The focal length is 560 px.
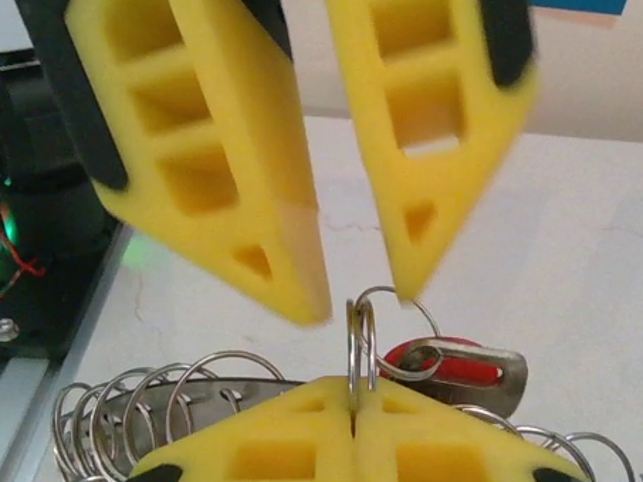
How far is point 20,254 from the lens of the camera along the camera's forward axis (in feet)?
1.229

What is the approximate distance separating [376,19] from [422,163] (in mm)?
20

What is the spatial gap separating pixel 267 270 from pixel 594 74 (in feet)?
2.285

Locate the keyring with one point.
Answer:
(359, 332)

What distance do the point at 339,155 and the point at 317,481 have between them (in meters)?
0.501

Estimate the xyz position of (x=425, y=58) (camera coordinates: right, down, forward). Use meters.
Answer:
(0.014, -0.024, 0.072)

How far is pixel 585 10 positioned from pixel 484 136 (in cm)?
65.2

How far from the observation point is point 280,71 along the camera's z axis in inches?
4.39

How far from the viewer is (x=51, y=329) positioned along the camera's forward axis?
13.41 inches

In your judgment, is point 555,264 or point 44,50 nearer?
point 44,50

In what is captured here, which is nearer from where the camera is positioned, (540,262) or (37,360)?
(37,360)

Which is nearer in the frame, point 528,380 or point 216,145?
point 216,145

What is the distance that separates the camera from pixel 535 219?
0.491m

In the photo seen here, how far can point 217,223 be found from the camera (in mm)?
84

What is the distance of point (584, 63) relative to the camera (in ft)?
2.121

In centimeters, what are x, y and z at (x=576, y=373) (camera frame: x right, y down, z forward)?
(16.5, 8.6, 35.7)

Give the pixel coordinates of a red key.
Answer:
[464,365]

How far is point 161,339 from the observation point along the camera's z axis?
0.353 m

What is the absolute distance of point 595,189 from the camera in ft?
1.778
